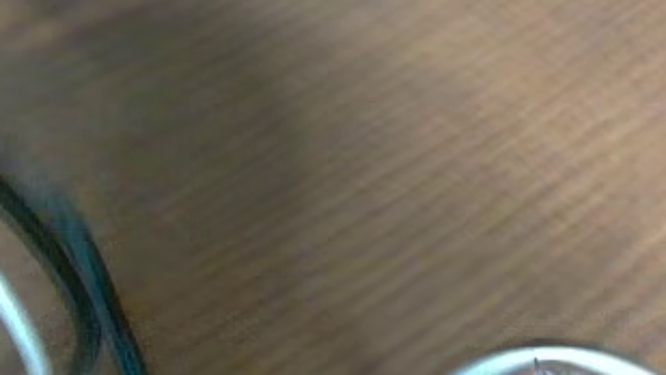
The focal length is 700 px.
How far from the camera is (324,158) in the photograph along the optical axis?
0.185m

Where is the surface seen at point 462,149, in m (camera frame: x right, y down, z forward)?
(0.035, -0.010, 0.192)

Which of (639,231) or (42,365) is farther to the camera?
(639,231)

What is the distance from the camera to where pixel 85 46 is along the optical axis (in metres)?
0.181

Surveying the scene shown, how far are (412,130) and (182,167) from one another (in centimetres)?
6.2

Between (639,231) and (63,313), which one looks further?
(639,231)

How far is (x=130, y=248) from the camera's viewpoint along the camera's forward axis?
0.558 ft

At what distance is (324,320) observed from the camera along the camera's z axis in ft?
0.570

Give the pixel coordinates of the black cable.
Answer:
(102, 313)

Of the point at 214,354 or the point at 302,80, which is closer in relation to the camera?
the point at 214,354

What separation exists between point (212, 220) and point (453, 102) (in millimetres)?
74

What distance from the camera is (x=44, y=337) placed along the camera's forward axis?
16.1cm

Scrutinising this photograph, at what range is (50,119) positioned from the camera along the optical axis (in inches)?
6.89

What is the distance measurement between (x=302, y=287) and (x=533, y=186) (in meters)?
0.070

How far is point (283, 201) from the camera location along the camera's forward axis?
0.590ft

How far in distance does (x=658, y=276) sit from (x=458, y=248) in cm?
5.8

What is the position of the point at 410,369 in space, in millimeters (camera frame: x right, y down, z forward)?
(19, 46, 174)

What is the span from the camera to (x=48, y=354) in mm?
161
